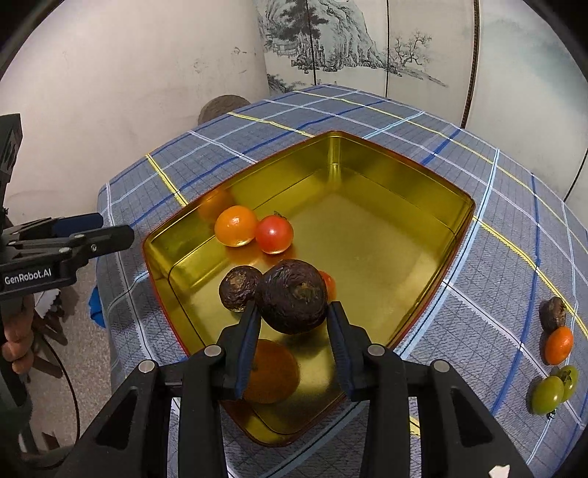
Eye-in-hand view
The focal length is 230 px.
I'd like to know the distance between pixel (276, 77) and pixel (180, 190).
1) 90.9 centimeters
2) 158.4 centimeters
2
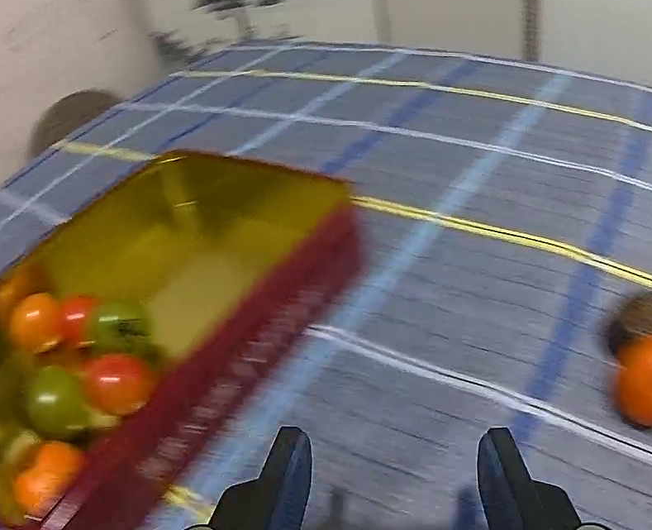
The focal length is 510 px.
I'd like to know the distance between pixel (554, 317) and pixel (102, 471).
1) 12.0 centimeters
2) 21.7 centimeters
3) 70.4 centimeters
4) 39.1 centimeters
2
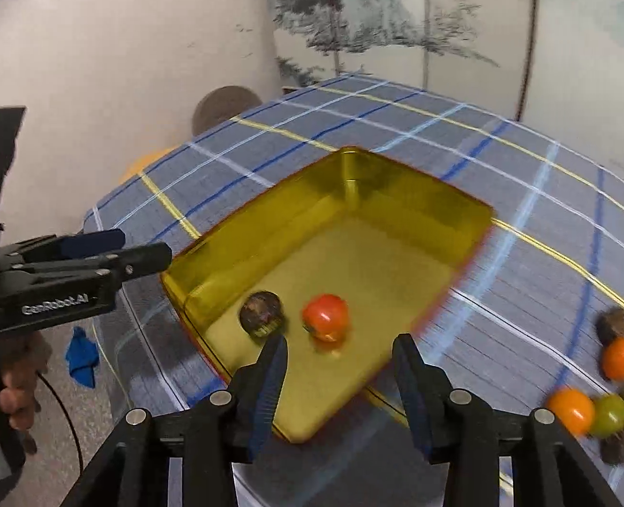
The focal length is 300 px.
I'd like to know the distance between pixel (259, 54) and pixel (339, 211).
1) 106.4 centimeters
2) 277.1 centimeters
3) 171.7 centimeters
3
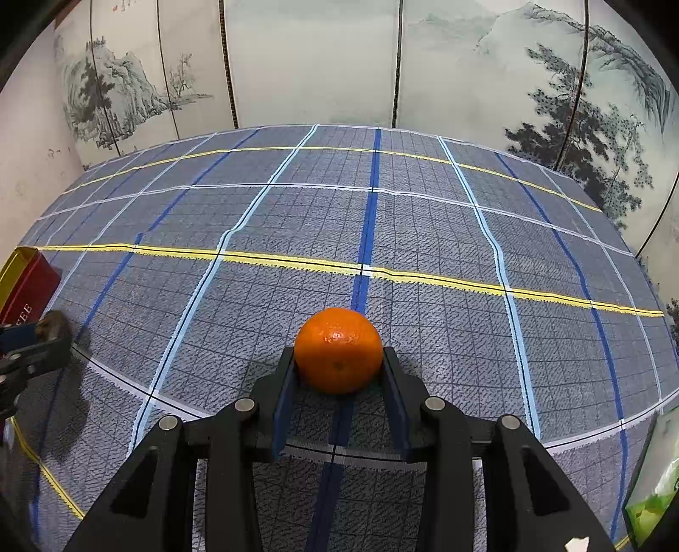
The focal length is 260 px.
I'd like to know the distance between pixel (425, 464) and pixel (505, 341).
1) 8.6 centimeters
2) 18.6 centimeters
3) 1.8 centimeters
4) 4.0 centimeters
1
